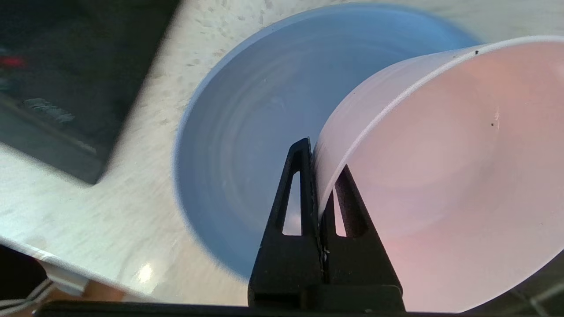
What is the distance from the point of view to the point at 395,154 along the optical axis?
17.2 cm

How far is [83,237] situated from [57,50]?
14.3 centimetres

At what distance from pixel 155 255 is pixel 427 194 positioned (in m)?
0.217

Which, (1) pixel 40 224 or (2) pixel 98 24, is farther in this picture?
(1) pixel 40 224

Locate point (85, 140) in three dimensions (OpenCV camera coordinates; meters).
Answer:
(-0.127, -0.015, 0.183)

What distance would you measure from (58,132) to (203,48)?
109mm

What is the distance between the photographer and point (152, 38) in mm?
160

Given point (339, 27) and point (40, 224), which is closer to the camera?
point (339, 27)

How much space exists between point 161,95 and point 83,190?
0.332 feet

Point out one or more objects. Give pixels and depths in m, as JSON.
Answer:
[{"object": "slate-blue plate", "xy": [247, 127], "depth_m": 0.179}, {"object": "pale pink bowl", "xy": [444, 176], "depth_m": 0.177}]

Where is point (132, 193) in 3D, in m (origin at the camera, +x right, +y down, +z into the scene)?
(-0.113, 0.024, 0.216)

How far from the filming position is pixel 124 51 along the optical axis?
6.49 inches

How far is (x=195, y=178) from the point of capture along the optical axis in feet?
0.624

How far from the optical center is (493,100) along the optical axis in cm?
15.3

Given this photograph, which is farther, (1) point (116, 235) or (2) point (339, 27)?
(1) point (116, 235)

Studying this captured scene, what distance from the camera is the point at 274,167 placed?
0.188 m

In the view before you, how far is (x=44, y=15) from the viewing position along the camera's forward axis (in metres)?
0.156

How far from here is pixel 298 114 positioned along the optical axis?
0.556ft
